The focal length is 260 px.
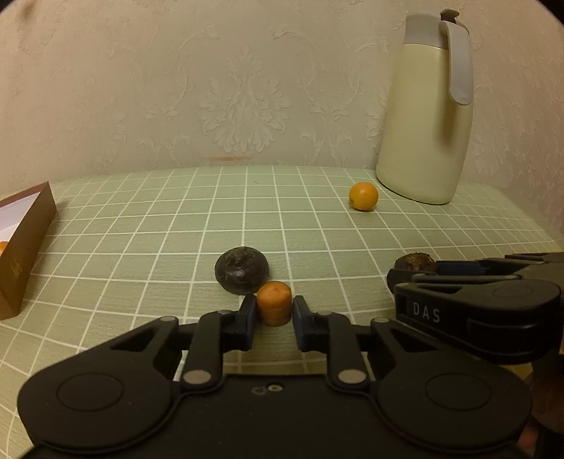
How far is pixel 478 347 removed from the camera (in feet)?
0.235

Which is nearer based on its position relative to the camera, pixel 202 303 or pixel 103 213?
pixel 202 303

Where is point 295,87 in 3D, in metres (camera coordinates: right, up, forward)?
(0.029, 0.227, 0.349)

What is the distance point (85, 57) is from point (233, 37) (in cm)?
25.4

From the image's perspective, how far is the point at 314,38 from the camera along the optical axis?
30.5cm

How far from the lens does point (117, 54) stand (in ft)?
0.919

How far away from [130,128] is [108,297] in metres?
0.312

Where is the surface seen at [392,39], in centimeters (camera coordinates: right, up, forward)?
(18.5, 31.7, 30.0)

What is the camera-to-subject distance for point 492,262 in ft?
0.489

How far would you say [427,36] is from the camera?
0.210 meters

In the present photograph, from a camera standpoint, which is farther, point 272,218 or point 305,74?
point 305,74

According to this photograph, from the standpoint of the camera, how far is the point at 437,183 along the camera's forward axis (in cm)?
29.7

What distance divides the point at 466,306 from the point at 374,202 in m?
0.213

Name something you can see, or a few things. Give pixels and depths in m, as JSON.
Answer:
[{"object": "tall cream plastic thermos jug", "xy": [427, 109], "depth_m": 0.253}, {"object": "embossed cream wallpaper", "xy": [243, 92], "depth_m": 0.349}]

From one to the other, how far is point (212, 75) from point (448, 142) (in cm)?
34.0

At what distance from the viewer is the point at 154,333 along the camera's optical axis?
8.4cm

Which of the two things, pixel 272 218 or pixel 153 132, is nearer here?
pixel 272 218

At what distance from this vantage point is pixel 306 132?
1.289 ft
